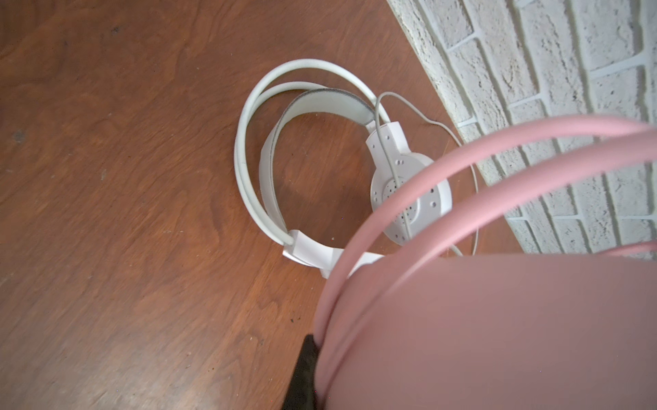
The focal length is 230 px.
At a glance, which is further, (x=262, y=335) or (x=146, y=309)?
(x=262, y=335)

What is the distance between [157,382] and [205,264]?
0.09 meters

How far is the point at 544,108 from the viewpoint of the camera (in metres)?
0.38

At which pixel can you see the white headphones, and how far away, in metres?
(270, 160), 0.196 metres

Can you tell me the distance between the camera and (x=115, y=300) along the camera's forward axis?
166 mm

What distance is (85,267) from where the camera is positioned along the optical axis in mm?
158

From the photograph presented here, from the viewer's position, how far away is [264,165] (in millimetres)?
205

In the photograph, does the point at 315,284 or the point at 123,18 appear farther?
the point at 315,284

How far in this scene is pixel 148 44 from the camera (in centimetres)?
18.0

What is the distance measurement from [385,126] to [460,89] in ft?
0.90

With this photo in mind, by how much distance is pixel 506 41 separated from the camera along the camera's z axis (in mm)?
337

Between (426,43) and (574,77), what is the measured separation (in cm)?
21.4

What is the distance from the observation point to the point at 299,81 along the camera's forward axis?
0.799ft

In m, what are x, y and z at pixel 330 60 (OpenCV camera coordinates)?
(0.009, -0.170, 0.274)

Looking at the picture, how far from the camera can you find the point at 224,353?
205 mm

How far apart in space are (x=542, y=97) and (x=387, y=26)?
0.896 feet

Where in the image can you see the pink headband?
(462, 319)

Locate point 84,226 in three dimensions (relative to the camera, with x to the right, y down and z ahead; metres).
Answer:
(-0.164, 0.008, 0.158)

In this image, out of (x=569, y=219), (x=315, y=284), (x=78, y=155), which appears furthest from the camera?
(x=569, y=219)
